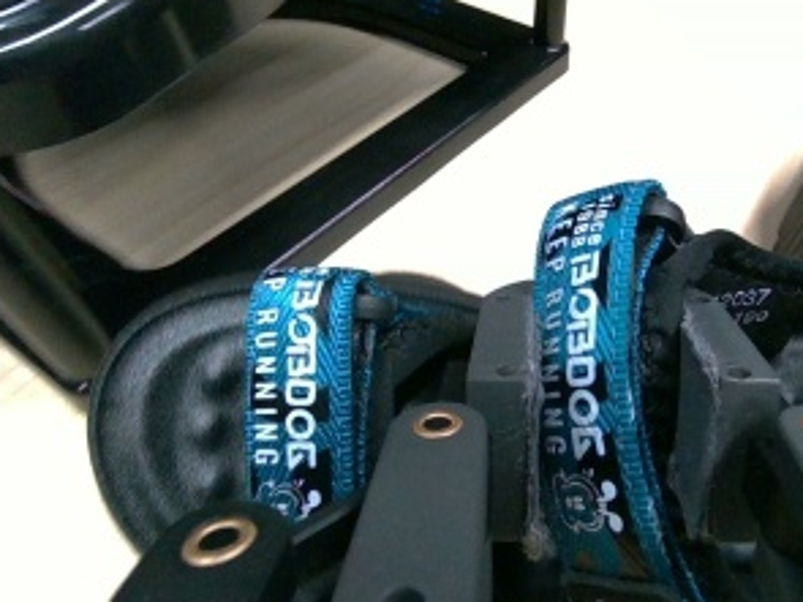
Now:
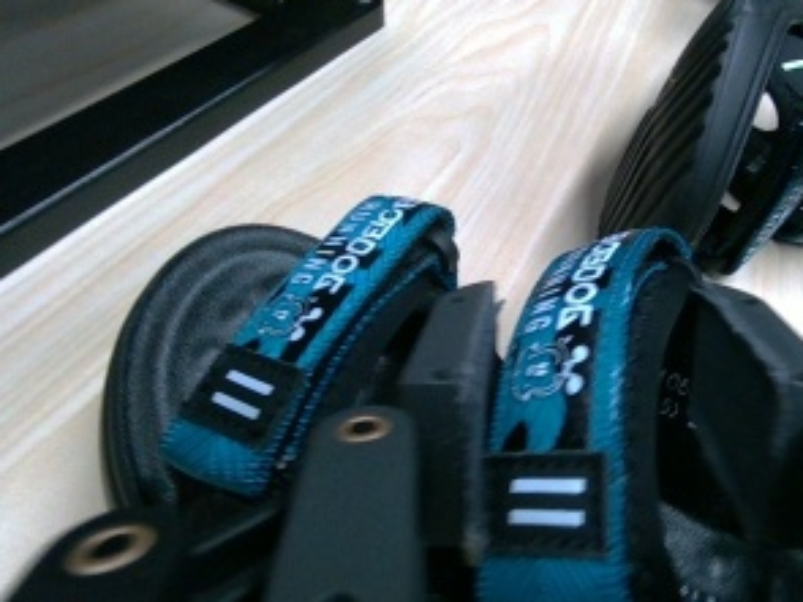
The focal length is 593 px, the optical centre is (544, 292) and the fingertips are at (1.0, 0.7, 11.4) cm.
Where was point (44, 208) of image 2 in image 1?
[322, 231]
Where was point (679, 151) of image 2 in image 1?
out of view
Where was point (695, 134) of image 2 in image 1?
out of view
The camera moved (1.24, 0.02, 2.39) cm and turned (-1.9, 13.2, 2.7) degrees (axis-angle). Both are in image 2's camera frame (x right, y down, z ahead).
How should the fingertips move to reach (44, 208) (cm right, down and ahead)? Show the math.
In image 1: (322, 231)
Lens distortion: small
With the camera's turn undone = (322, 231) rotated by (1.9, -13.2, -2.7) degrees = (143, 217)
Parallax in x = 143 - 44 = 99 px
Pixels from centre = 143 - 544 = -401 px
Depth = (focal length * move right - pixels from centre * move ahead) / parallax = (593 * 1.24 - (-401) * 2.39) / 99 = (735.32 - (-958.39)) / 99 = 1693.71 / 99 = 17.1 cm
Right of the camera ≈ -14.6 cm
Down from the camera ≈ -2.4 cm
Offset = (right, down, depth) - fingertips = (-14.6, -2.4, 17.1) - (1.0, 0.7, 11.4) = (-15.6, -3.1, 5.7) cm
Would closing now pinch that exact spot? no
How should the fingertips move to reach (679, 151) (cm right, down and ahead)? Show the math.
In image 1: out of view, so can't triangulate
Depth ≈ 16.5 cm
Right of the camera = (x - centre x) * depth / focal length = (679 - 544) * 16.5 / 593 = 3.8 cm
Down from the camera = (y - centre y) * depth / focal length = (151 - 292) * 16.5 / 593 = -3.9 cm
Offset = (right, down, depth) - fingertips = (3.8, -3.9, 16.5) - (1.0, 0.7, 11.4) = (2.8, -4.6, 5.1) cm
Would closing now pinch that exact spot? no
